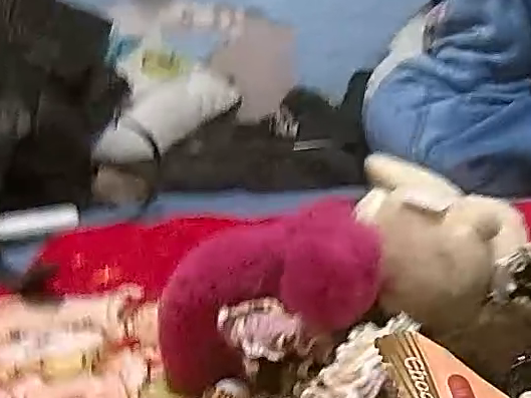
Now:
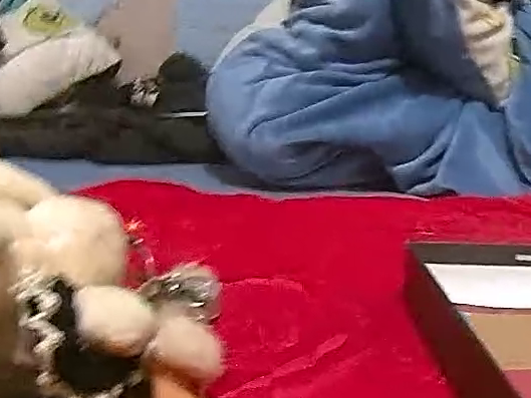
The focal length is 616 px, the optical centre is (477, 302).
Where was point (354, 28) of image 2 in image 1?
[503, 52]
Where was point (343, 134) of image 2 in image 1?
[507, 148]
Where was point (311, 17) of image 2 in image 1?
[458, 44]
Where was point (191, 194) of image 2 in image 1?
hidden
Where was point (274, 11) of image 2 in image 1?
[407, 40]
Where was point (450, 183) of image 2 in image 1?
out of view
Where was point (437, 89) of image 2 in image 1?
out of view
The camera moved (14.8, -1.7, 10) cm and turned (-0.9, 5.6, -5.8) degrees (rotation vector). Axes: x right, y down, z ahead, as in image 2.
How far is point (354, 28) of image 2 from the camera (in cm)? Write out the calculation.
In image 1: (503, 52)
Lens distortion: too large to triangulate
Depth ≈ 72.6 cm
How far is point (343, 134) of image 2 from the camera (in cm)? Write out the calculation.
In image 1: (507, 148)
Lens distortion: too large to triangulate
Depth ≈ 72.9 cm
